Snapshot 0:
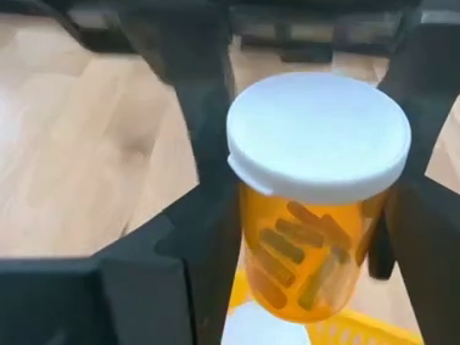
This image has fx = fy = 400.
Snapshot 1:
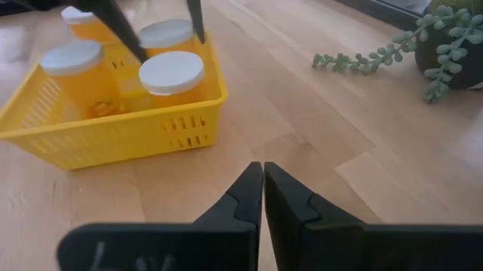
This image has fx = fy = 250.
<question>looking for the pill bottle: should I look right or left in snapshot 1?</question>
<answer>Left</answer>
